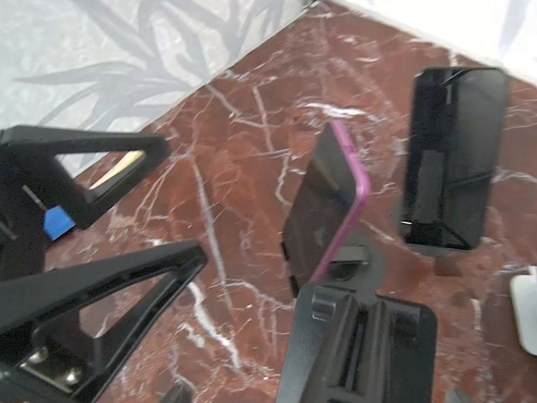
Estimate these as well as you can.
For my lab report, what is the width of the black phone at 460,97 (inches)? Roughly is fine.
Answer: 3 inches
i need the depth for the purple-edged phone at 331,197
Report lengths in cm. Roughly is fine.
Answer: 26 centimeters
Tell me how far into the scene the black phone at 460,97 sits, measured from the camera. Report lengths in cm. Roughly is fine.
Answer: 28 centimeters
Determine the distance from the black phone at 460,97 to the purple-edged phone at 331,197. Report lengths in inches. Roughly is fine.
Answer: 5 inches
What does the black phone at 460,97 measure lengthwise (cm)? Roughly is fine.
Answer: 15 centimeters
